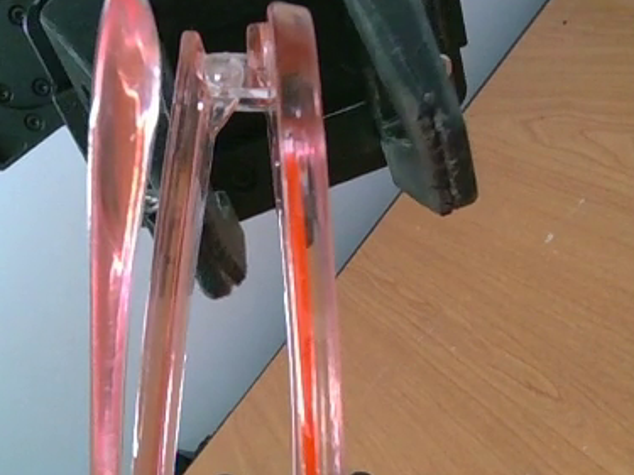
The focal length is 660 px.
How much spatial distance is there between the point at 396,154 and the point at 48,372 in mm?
667

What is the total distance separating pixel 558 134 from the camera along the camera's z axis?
55.9 cm

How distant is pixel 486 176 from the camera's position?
603 millimetres

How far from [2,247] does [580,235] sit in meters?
0.54

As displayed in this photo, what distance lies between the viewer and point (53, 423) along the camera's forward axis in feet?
2.39

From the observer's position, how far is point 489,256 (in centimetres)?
53.7

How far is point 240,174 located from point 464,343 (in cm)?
36.8

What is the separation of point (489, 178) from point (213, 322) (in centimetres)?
34.7

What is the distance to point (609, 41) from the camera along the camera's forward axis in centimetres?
57.9

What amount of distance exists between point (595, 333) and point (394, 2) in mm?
359

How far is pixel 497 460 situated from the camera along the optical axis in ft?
1.37

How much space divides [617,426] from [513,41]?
0.53m

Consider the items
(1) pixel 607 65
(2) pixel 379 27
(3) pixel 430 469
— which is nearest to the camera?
(2) pixel 379 27

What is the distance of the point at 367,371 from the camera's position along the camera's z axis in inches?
22.51

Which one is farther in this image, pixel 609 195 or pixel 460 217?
pixel 460 217

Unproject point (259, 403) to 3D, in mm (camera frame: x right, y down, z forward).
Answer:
(-60, 172, 678)

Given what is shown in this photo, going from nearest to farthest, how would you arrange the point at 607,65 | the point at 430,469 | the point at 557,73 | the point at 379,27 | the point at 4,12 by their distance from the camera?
1. the point at 379,27
2. the point at 4,12
3. the point at 430,469
4. the point at 607,65
5. the point at 557,73

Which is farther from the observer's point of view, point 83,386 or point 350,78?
point 83,386

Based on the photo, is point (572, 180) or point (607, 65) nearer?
point (572, 180)

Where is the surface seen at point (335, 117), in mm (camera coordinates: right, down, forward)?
(4, -30, 167)

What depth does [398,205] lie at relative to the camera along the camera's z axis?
693 millimetres

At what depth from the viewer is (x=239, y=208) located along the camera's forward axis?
0.572 feet

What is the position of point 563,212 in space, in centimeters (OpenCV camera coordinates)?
(18.2, -1.8, 50.2)
